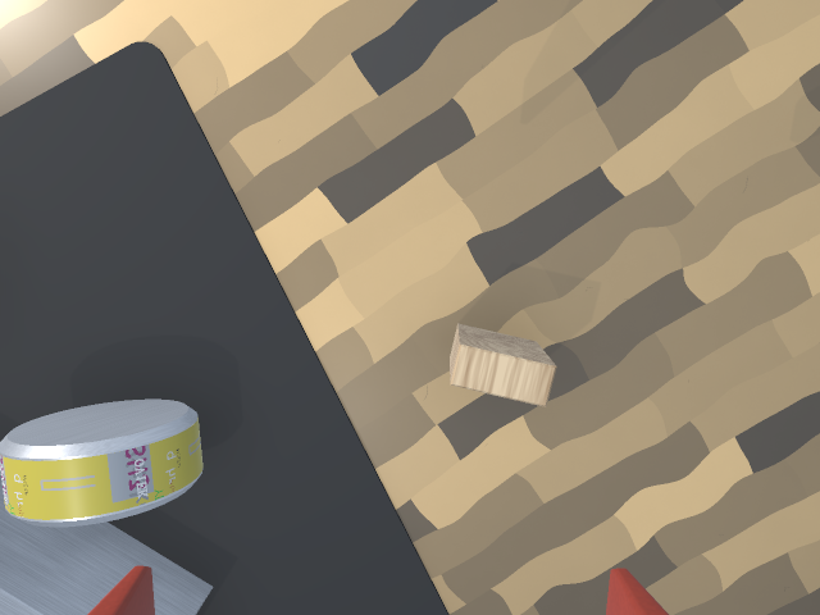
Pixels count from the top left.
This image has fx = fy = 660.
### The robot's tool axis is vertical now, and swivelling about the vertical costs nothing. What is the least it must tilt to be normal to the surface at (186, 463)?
80°

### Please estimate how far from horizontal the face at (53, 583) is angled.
90°

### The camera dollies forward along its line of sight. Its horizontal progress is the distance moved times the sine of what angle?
7°

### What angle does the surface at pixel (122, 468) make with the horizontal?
38°

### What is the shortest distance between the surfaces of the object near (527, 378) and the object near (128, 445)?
12.3 cm

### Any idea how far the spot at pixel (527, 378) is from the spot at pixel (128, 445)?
16.9 cm

